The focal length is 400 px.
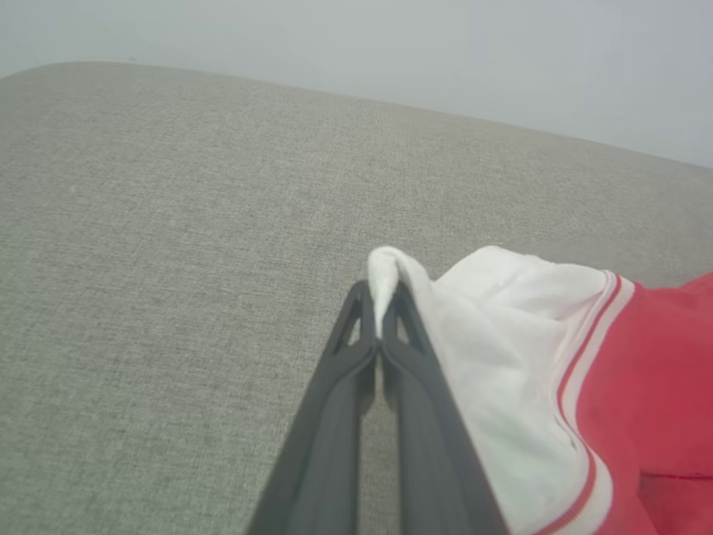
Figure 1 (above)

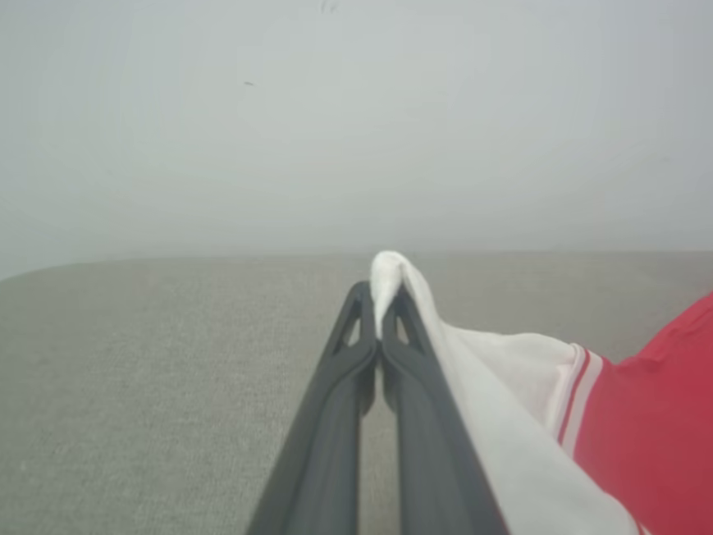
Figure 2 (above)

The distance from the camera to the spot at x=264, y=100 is 0.55 m.
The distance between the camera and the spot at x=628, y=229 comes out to 0.67 m.
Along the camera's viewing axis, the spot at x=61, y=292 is 0.41 m out.
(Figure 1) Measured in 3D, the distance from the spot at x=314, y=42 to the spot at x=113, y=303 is 0.52 m.
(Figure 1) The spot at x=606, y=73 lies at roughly 0.56 m from the camera.
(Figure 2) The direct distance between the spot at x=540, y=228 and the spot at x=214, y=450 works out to 0.61 m.
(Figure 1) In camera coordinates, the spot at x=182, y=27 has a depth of 0.58 m.
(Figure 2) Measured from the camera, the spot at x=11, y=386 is 0.30 m away.
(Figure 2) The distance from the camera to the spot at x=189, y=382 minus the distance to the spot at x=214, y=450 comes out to 0.05 m.
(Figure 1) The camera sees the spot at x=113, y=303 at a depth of 0.19 m.
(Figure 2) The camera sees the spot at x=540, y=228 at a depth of 0.67 m.
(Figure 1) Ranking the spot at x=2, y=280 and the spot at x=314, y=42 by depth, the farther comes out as the spot at x=314, y=42.
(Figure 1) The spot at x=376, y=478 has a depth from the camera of 0.15 m.
